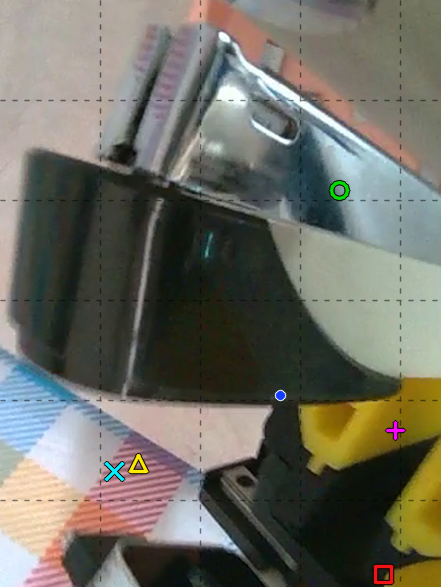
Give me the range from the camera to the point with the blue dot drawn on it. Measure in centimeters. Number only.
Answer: 8.1
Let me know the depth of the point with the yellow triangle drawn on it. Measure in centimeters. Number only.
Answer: 74.0
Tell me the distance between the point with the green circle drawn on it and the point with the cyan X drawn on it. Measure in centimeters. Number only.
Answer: 69.5
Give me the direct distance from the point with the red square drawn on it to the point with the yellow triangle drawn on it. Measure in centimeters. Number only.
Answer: 63.8
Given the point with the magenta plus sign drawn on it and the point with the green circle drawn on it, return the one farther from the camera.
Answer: point with the magenta plus sign drawn on it
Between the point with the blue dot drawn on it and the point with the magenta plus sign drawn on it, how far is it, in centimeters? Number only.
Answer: 7.3
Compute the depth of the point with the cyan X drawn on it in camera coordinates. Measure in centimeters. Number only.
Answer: 72.5
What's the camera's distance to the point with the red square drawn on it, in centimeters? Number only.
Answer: 13.5
